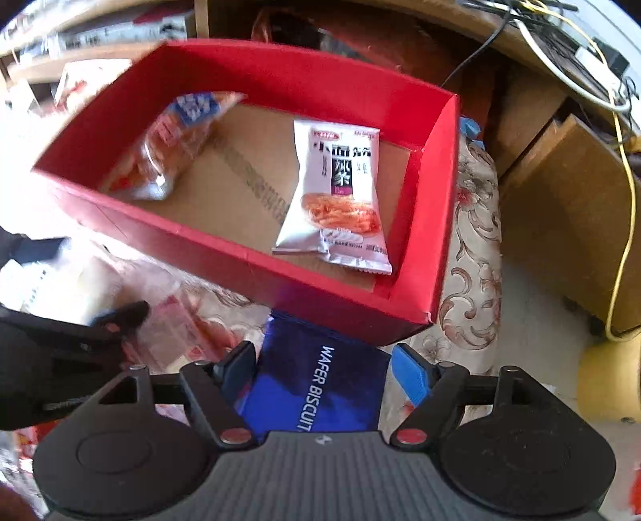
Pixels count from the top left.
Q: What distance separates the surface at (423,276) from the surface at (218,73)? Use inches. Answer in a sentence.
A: The actual distance between the surface at (423,276) and the surface at (218,73) is close to 10.3in.
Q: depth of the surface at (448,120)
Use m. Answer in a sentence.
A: Measured from the camera, the surface at (448,120) is 0.178m away.
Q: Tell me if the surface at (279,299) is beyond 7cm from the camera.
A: yes
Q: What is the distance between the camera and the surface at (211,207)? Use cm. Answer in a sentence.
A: The surface at (211,207) sits 20.1cm from the camera.
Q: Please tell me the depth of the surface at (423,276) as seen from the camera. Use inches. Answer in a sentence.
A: The distance from the camera to the surface at (423,276) is 5.3in.
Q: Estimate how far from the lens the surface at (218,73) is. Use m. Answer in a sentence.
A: The range from the camera to the surface at (218,73) is 0.226m.
